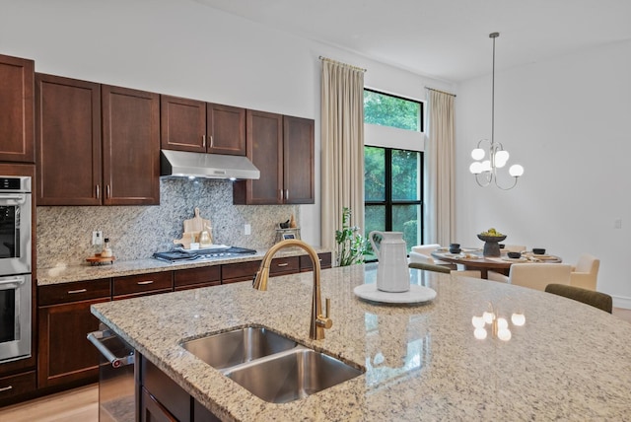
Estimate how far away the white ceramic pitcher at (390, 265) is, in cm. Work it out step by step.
Opposite edges: (386, 231), (393, 292)
Real size ~ 27.4 cm
Apparent size = sqrt((393 - 386)**2 + (292 - 231)**2) = 61 px
Focal length ~ 420 px
Distance = focal length * real size / apparent size = 420 * 27.4 / 61 = 188.7 cm
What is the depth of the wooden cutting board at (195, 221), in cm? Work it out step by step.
Opposite edges: (183, 222), (211, 222)
Real size ~ 27.4 cm
Apparent size = 211 - 183 = 28 px
Distance = focal length * real size / apparent size = 420 * 27.4 / 28 = 411.0 cm
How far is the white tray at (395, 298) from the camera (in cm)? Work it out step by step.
Opposite edges: (353, 292), (436, 295)
Real size ~ 37.1 cm
Apparent size = sqrt((436 - 353)**2 + (295 - 292)**2) = 83 px
Distance = focal length * real size / apparent size = 420 * 37.1 / 83 = 187.7 cm
